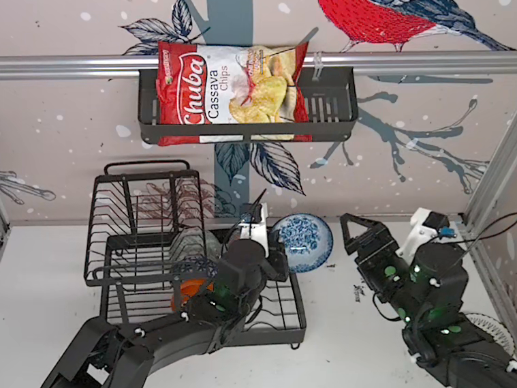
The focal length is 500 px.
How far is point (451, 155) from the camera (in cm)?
116.4
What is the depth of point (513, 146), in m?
1.102
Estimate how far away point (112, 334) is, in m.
0.578
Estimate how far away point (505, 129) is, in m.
1.097
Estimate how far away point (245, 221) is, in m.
0.794
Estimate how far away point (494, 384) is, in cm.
55.3
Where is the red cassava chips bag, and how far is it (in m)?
(195, 84), 0.906 m
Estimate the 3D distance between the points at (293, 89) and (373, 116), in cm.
27.9
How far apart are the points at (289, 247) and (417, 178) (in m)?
0.474
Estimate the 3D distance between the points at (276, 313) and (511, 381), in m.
0.542
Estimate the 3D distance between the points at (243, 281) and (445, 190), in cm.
76.7
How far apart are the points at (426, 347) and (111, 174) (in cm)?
65.5
